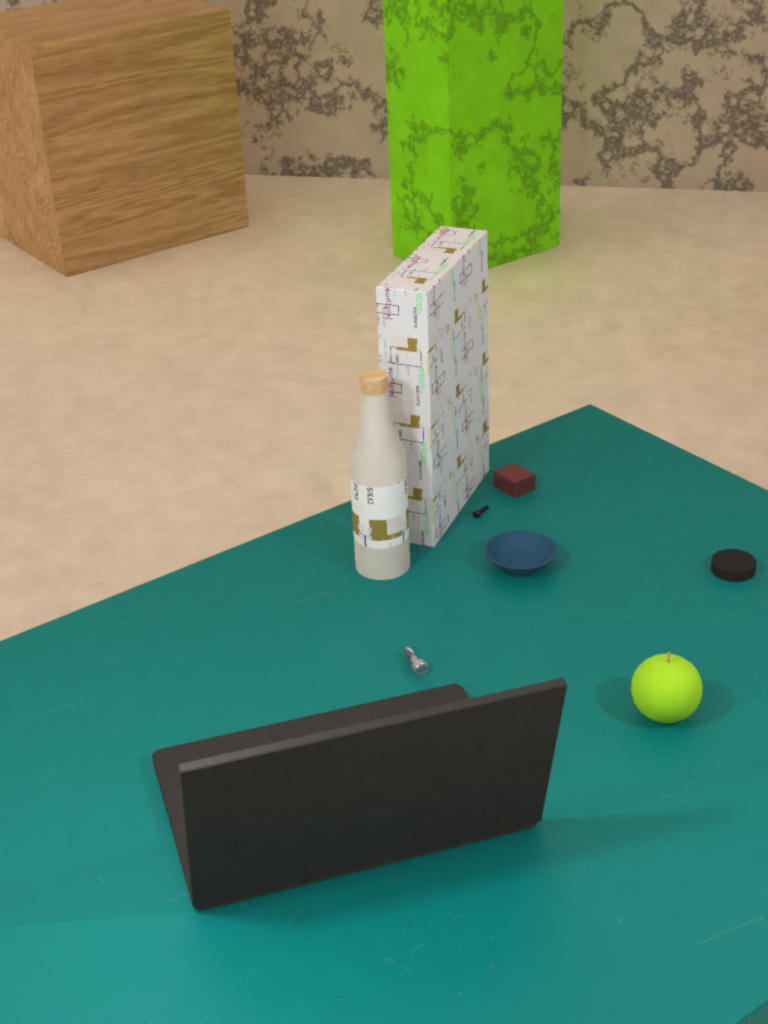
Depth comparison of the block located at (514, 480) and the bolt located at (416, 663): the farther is the block.
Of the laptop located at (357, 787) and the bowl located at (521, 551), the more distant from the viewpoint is the bowl.
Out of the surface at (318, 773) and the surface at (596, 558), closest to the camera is the surface at (318, 773).
